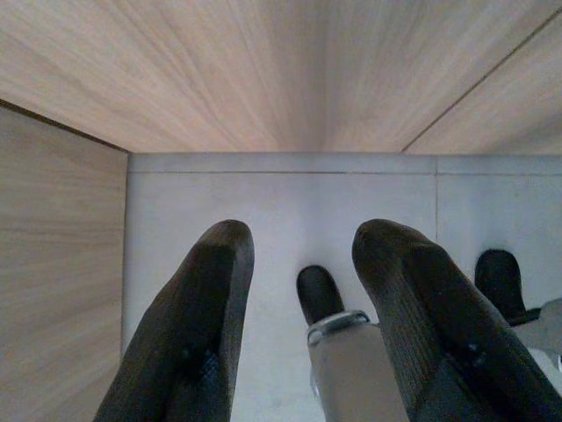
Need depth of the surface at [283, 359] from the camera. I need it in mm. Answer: 660
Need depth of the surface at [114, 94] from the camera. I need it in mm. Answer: 360
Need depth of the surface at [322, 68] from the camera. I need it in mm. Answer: 288
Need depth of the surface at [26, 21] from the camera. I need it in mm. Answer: 234
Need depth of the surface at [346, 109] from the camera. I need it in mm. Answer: 392
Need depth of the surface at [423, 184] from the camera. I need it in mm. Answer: 644
